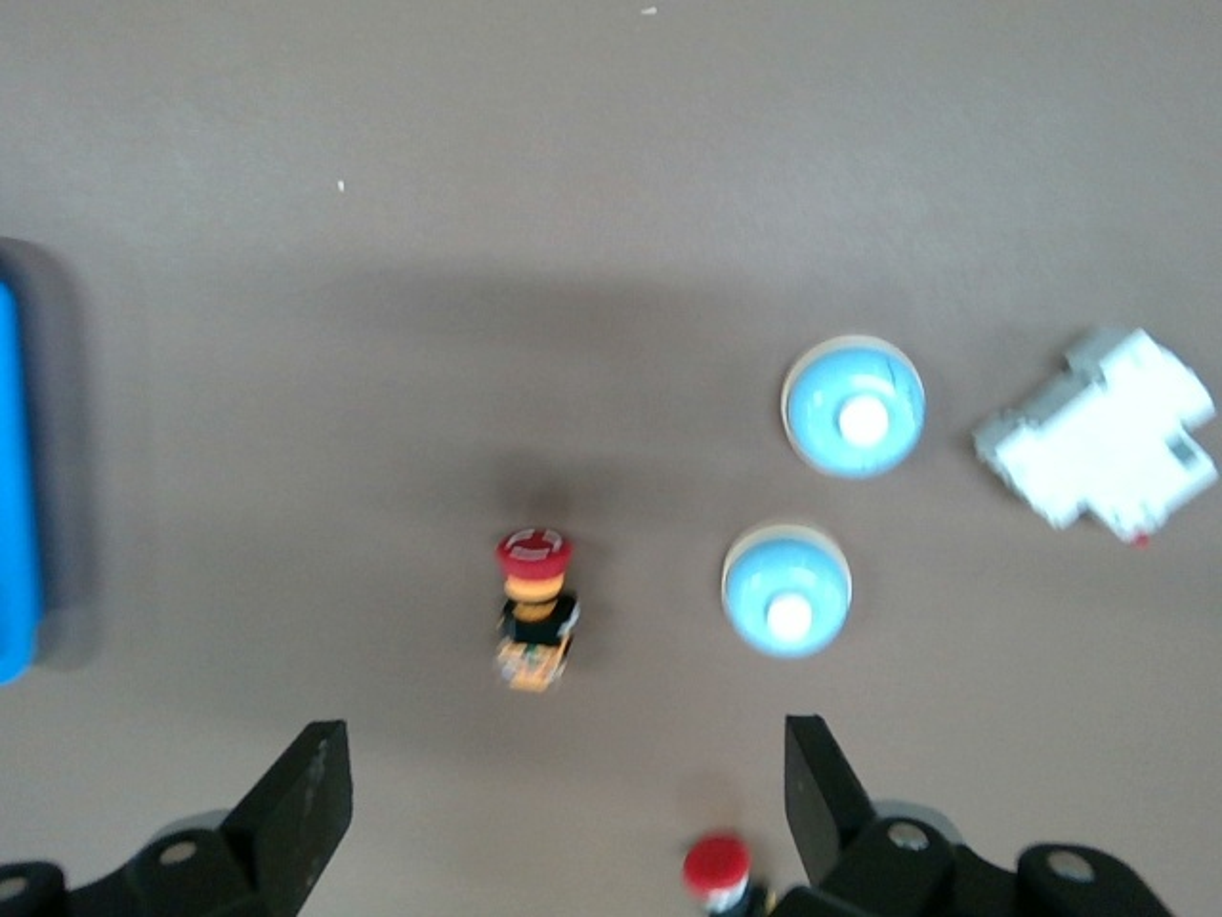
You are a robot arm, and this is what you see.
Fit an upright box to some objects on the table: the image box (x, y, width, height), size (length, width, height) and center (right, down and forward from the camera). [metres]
blue plastic object: [783, 336, 143, 142], [0.059, 0.058, 0.039], [0.108, -0.024, 0.332] m
blue plastic object: [722, 525, 130, 132], [0.058, 0.058, 0.041], [0.084, 0.062, 0.358] m
toy figurine: [496, 529, 84, 163], [0.084, 0.038, 0.033], [-0.037, 0.079, 0.387] m

